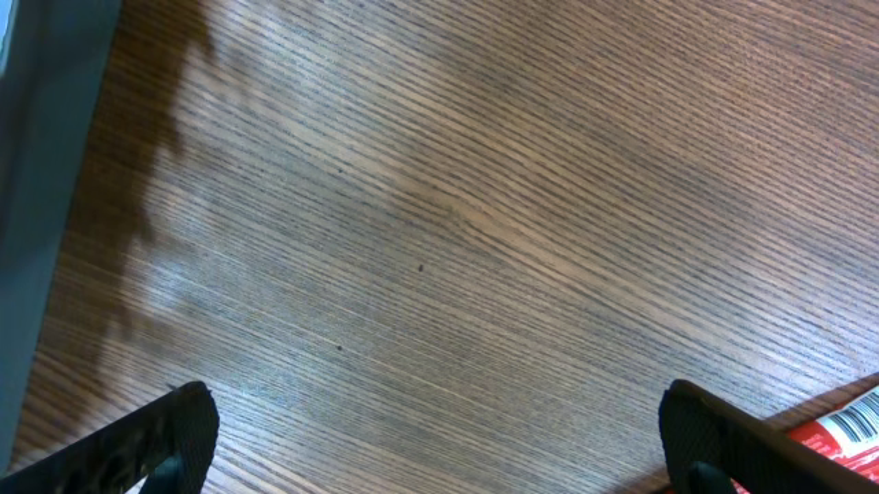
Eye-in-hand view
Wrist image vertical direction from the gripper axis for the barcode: down
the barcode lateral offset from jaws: 14.8 cm to the right
